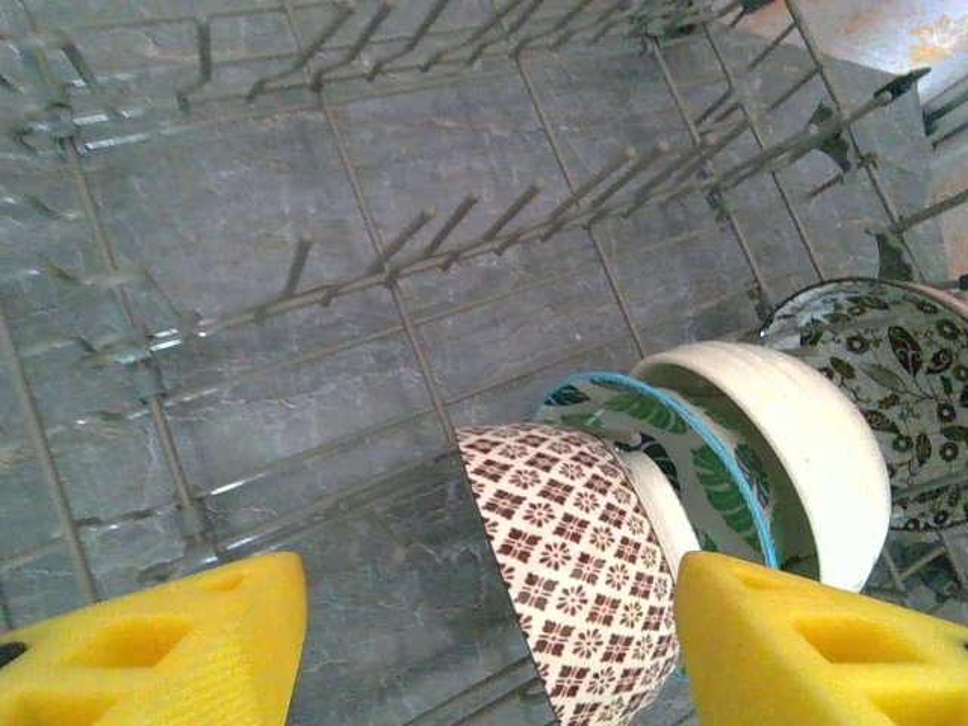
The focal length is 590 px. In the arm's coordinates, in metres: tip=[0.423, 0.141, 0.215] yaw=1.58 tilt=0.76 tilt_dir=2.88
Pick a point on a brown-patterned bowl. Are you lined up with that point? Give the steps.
Brown-patterned bowl: at (586, 573)
Where the gripper would land if lowered vertically: (387, 541)
Gap right in the picture ≈ 0.045 m
Gap up in the picture ≈ -0.004 m
Picture right, in the arm's axes = (cos(yaw), sin(yaw)) = (cos(1.58), sin(1.58)) = (-0.009, 1.000)
Picture up, in the arm's axes = (-sin(yaw), cos(yaw)) = (-1.000, -0.009)
Move = gap right × picture right + gap up × picture up = 0.045 × (-0.009, 1.000) + (-0.004) × (-1.000, -0.009) = (0.004, 0.045) m
Target = tip + move = (0.423, 0.141) + (0.004, 0.045) = (0.427, 0.186) m
Distance to move = √(0.004² + 0.045²) = 0.045 m
Lined up (within 0.02 m)? 0.045 ≥ 0.02, so no
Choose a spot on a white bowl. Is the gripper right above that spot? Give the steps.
White bowl: at (822, 439)
Where the gripper would land if lowered vertically: (387, 541)
Gap right in the picture ≈ 0.127 m
Gap up in the picture ≈ 0.035 m
Picture right, in the arm's axes = (cos(yaw), sin(yaw)) = (cos(1.58), sin(1.58)) = (-0.009, 1.000)
Picture up, in the arm's axes = (-sin(yaw), cos(yaw)) = (-1.000, -0.009)
Move = gap right × picture right + gap up × picture up = 0.127 × (-0.009, 1.000) + 0.035 × (-1.000, -0.009) = (-0.036, 0.127) m
Target = tip + move = (0.423, 0.141) + (-0.036, 0.127) = (0.387, 0.268) m
Distance to move = √((-0.036)² + 0.127²) = 0.132 m
Lined up (within 0.02 m)? 0.132 ≥ 0.02, so no
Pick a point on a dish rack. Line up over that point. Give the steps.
Dish rack: at (321, 233)
Where the gripper would land if lowered vertically: (387, 541)
Gap right in the picture ≈ -0.041 m
Gap up in the picture ≈ 0.153 m
Picture right, in the arm's axes = (cos(yaw), sin(yaw)) = (cos(1.58), sin(1.58)) = (-0.009, 1.000)
Picture up, in the arm's axes = (-sin(yaw), cos(yaw)) = (-1.000, -0.009)
Move = gap right × picture right + gap up × picture up = -0.041 × (-0.009, 1.000) + 0.153 × (-1.000, -0.009) = (-0.153, -0.042) m
Target = tip + move = (0.423, 0.141) + (-0.153, -0.042) = (0.270, 0.099) m
Distance to move = √((-0.153)² + (-0.042)²) = 0.159 m
Lined up before the move (within 0.02 m)? 0.159 ≥ 0.02, so no
